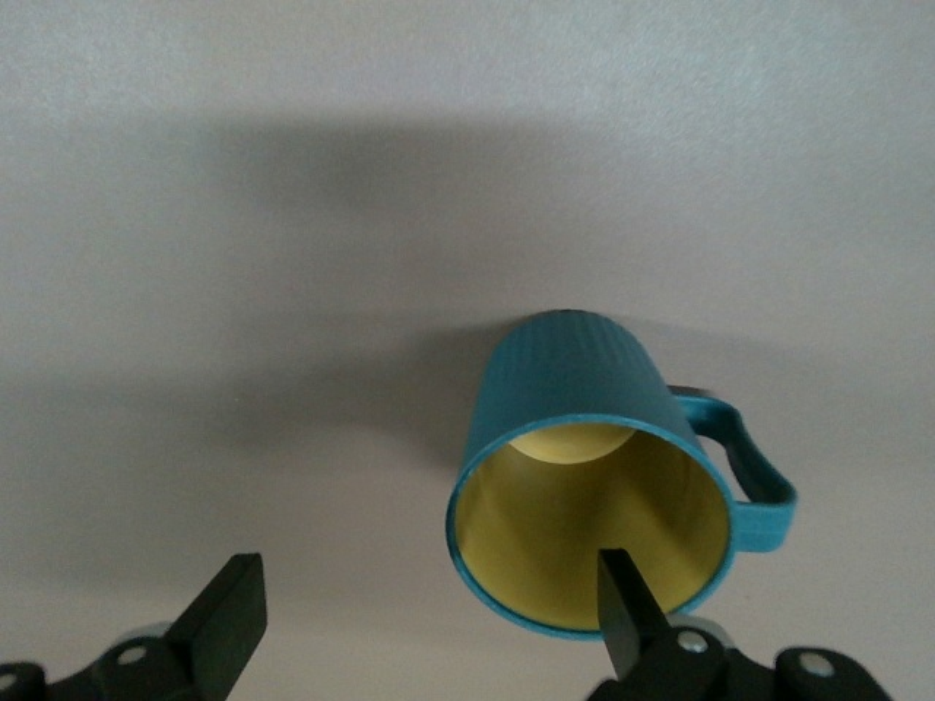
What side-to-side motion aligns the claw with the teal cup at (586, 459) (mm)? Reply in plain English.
My estimate is 64mm right.
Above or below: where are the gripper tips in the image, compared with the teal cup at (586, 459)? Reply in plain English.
In the image, the gripper tips are below the teal cup at (586, 459).
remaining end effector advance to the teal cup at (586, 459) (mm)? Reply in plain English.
Approx. 92mm.
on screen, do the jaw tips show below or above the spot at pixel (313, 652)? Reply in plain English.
The jaw tips appear above the spot at pixel (313, 652) in the 2D image.
